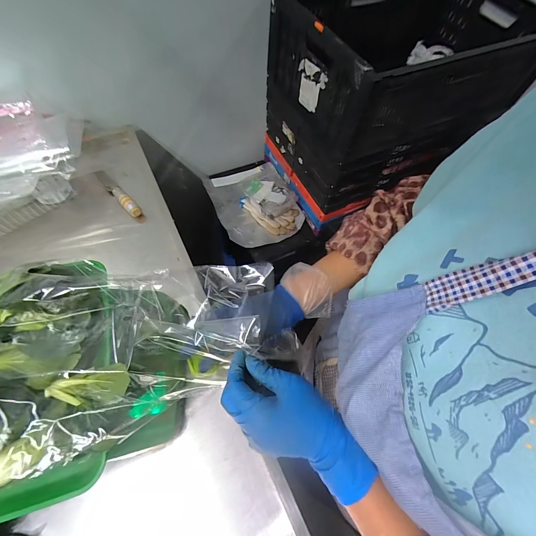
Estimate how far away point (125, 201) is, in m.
0.583
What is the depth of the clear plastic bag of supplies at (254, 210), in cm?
90.8
